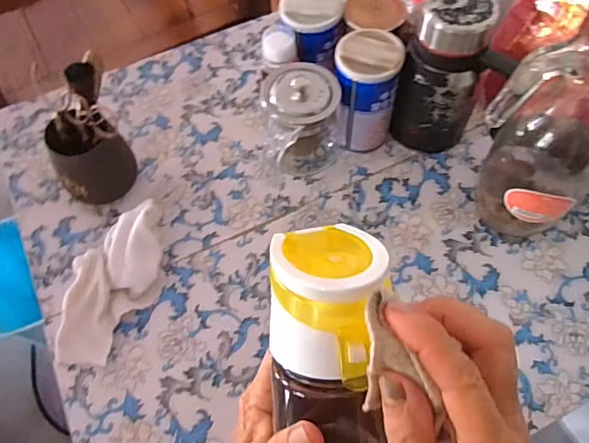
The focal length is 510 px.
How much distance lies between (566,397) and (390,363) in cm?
31.7

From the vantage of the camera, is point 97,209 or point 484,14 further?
point 97,209

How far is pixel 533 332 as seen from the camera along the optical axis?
478 millimetres

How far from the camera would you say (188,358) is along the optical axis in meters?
0.47

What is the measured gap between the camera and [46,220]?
0.55m

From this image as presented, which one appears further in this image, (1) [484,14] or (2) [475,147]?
(2) [475,147]

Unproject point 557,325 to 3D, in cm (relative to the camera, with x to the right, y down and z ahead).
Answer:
(24.9, 9.9, 48.1)

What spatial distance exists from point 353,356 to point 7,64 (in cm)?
85.5

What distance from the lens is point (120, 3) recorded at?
93.2cm

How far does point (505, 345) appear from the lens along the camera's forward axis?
0.756ft

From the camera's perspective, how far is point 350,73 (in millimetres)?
488

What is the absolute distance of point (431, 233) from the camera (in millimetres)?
530

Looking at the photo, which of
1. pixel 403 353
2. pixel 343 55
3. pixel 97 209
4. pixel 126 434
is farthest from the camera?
pixel 97 209

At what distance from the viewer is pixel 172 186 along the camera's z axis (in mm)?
566

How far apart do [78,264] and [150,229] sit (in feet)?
0.24

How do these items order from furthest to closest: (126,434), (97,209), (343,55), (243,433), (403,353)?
(97,209)
(343,55)
(126,434)
(243,433)
(403,353)

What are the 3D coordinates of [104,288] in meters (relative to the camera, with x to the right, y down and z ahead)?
(-0.179, 0.063, 0.477)

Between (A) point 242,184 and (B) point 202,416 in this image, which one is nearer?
(B) point 202,416

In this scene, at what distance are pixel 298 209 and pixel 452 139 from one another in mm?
195

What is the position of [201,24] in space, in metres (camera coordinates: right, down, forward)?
(-0.168, -0.355, 0.912)

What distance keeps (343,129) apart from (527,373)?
0.30 m

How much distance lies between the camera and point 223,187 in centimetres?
56.5

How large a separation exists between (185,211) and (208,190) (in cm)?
3.5
